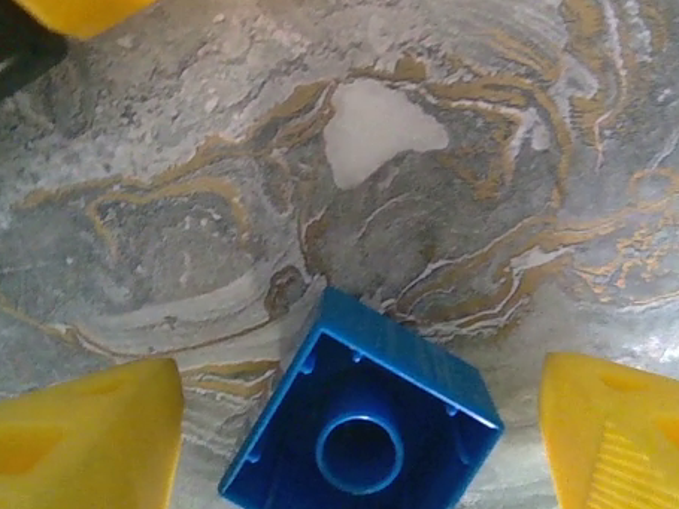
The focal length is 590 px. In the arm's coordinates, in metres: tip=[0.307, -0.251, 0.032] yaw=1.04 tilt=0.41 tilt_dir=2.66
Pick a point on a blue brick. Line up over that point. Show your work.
Blue brick: pixel (360, 441)
Going straight down, the gripper lands at: (357, 388)
Gap right in the image ≈ -0.001 m
Gap up in the image ≈ -0.009 m
Image right, in the arm's axes = (cos(yaw), sin(yaw)) = (cos(1.04), sin(1.04)) = (0.506, 0.862)
Image up, in the arm's axes = (-sin(yaw), cos(yaw)) = (-0.862, 0.506)
Move = gap right × image right + gap up × image up = -0.001 × (0.506, 0.862) + (-0.009) × (-0.862, 0.506) = (0.007, -0.005) m
New position = tip + move = (0.307, -0.251) + (0.007, -0.005) = (0.314, -0.256) m
Length of the move = √(0.007² + (-0.005)²) = 0.009 m
Lined up already (within 0.02 m)? 0.009 < 0.02, so yes
